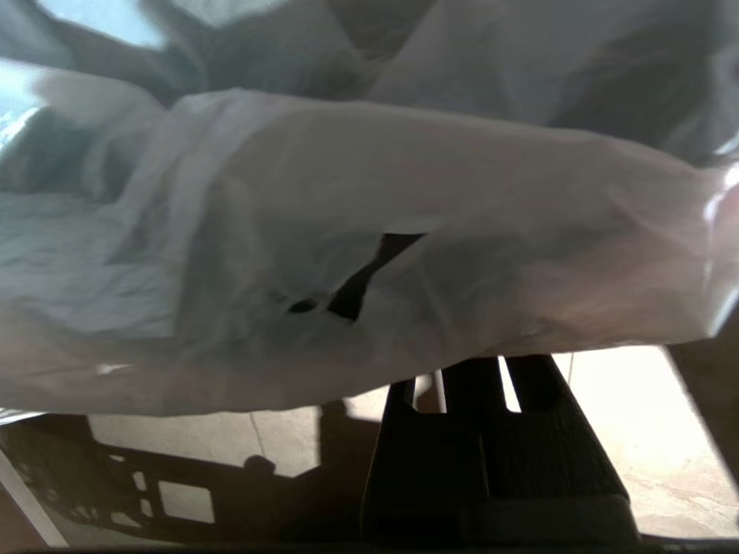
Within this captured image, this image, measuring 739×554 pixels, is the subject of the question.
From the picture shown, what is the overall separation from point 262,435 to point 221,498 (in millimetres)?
138

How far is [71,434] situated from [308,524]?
0.292 metres

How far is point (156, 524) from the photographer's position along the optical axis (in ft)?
2.185

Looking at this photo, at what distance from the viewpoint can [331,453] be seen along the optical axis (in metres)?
0.515

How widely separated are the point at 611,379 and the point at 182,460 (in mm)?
467

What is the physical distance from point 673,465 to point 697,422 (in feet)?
0.177

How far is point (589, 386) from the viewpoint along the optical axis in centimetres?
39.7

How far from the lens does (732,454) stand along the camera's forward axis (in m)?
0.392

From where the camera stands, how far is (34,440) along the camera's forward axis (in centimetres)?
62.7

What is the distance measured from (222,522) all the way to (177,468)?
0.327 feet

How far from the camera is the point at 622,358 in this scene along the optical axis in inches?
14.77

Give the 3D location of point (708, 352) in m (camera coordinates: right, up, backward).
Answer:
(0.258, -0.057, -0.353)

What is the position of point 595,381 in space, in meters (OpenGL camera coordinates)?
(0.186, -0.086, -0.392)

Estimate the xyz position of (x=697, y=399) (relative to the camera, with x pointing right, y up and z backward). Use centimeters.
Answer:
(26.5, -10.0, -37.5)

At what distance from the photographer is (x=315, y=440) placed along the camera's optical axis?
51.0 centimetres

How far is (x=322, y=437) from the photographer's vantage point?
0.505 metres

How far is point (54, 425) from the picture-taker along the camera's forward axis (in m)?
0.605
